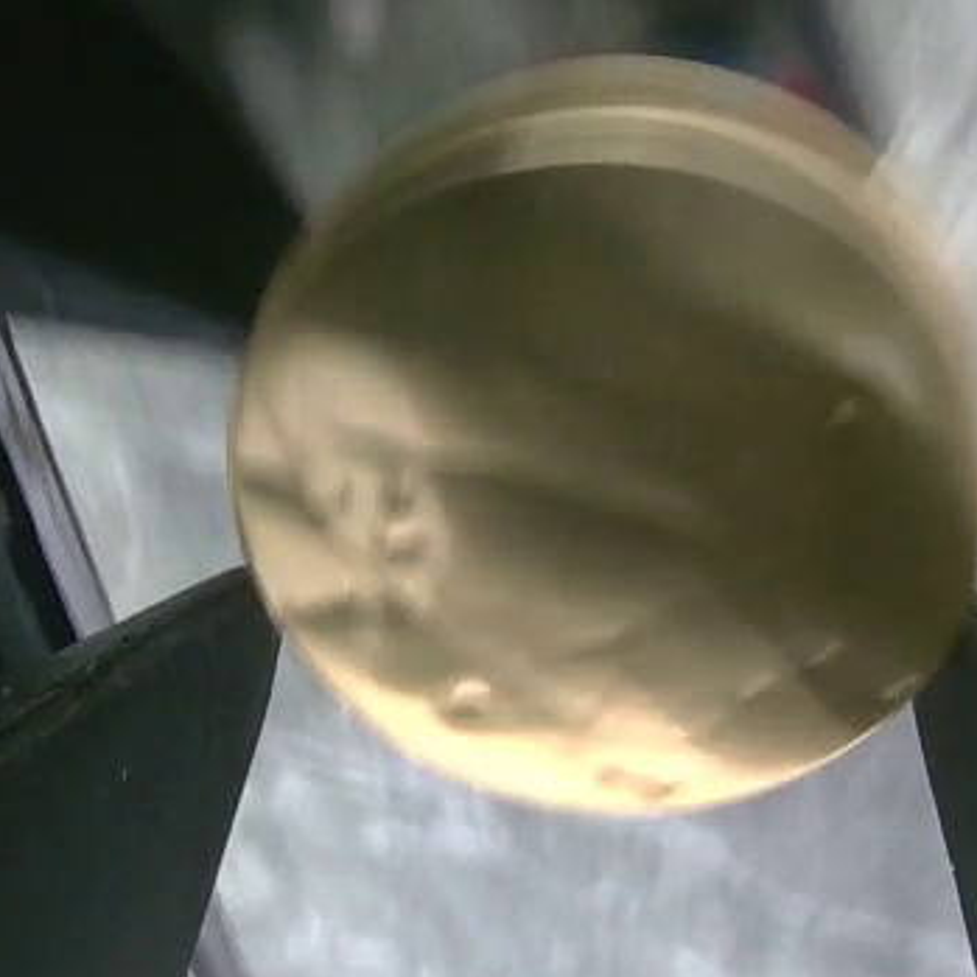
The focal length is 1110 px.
**How far does the shiny metal scoop at column 617, row 454 sit from the gripper fingertips? Measure in meters.**
Around 0.043 m.

